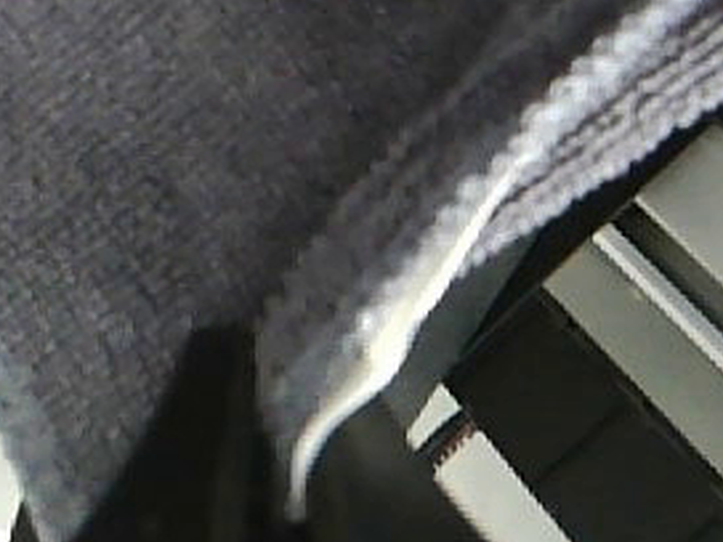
Q1. what is distance of the point at (307, 530) to the camera
A1. 9 centimetres

Q2. Given the point at (370, 530) and the point at (567, 466), return the one farther from the camera.
A2. the point at (567, 466)

Q3. Estimate, in the real 3D scene, the distance from the point at (567, 466) to the point at (474, 418).
A3. 3 centimetres

Q4. which one is more distant the point at (408, 468) or the point at (474, 418)
A4. the point at (474, 418)

Q5. Say which is nearer to the lens: the point at (705, 360) or the point at (224, 437).
A5. the point at (224, 437)

Q6. Calculate the distance from the point at (705, 360) to the point at (307, 530).
A6. 32 centimetres

Q7. distance the point at (408, 468) and the point at (370, 530)
A7. 1 centimetre

